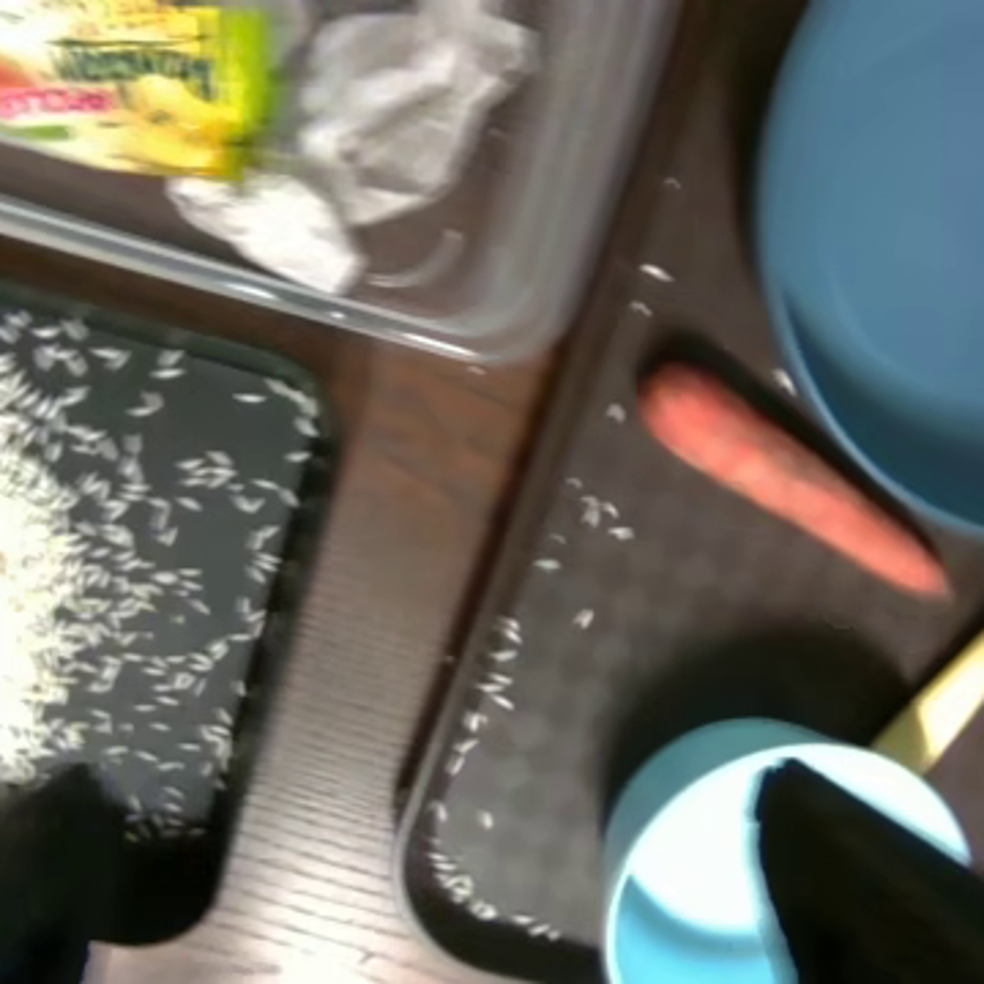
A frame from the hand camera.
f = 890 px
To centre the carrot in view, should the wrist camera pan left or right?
right
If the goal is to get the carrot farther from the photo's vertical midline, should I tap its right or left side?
left
